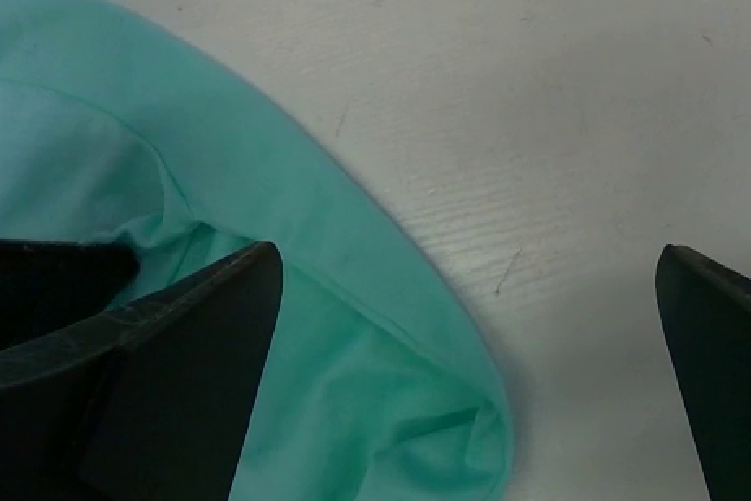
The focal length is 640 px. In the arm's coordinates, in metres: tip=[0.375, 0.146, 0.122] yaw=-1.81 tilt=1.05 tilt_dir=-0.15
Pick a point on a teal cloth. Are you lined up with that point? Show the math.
Teal cloth: pixel (101, 130)
Going straight down, the gripper lands at: (502, 262)
Offset right in the image ≈ -0.188 m
Offset up in the image ≈ 0.061 m
Image right, in the arm's axes = (cos(yaw), sin(yaw)) = (cos(-1.81), sin(-1.81)) = (-0.237, -0.972)
Image up, in the arm's axes = (-sin(yaw), cos(yaw)) = (0.972, -0.237)
Move = offset right × image right + offset up × image up = -0.188 × (-0.237, -0.972) + 0.061 × (0.972, -0.237) = (0.104, 0.168) m
New position = tip + move = (0.375, 0.146) + (0.104, 0.168) = (0.479, 0.314) m
Distance to move = √(0.104² + 0.168²) = 0.198 m
Lined up (within 0.02 m)? 0.198 ≥ 0.02, so no
